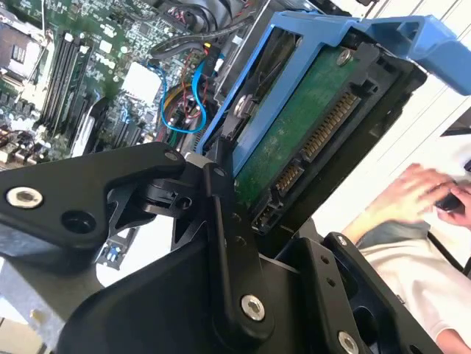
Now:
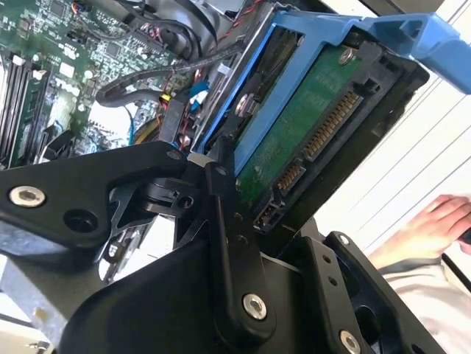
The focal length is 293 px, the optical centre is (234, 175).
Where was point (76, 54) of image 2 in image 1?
[114, 33]
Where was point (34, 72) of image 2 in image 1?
[81, 47]
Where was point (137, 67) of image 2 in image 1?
hidden
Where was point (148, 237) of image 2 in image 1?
hidden
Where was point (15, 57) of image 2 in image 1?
[66, 34]
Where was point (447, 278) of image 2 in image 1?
[428, 248]
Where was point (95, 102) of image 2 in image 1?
[128, 73]
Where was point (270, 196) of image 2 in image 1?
moved
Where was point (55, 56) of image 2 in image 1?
[97, 34]
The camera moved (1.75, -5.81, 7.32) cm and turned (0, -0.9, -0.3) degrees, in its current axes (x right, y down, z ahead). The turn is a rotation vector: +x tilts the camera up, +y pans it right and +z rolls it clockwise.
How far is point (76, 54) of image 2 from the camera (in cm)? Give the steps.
Match in image 1: (114, 33)
Lens distortion: small
Without the rotation = (114, 33) rotated by (0, 0.9, 0.3) degrees = (120, 33)
Parallax in x = 120 - 76 = 44 px
Pixels from centre = 120 - 234 = -114 px
Depth = (focal length × move right - pixels from centre × move ahead) / parallax = (293 × 1.75 - (-114) × 7.32) / 44 = (512.75 - (-834.48)) / 44 = 1347.23 / 44 = 30.6 cm
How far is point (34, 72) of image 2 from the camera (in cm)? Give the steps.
Match in image 1: (81, 47)
Lens distortion: small
Without the rotation = (81, 47) rotated by (0, 0.9, 0.3) degrees = (87, 47)
Parallax in x = 87 - 34 = 53 px
Pixels from centre = 87 - 234 = -147 px
Depth = (focal length × move right - pixels from centre × move ahead) / parallax = (293 × 1.75 - (-147) × 7.32) / 53 = (512.75 - (-1076.04)) / 53 = 1588.79 / 53 = 30.0 cm
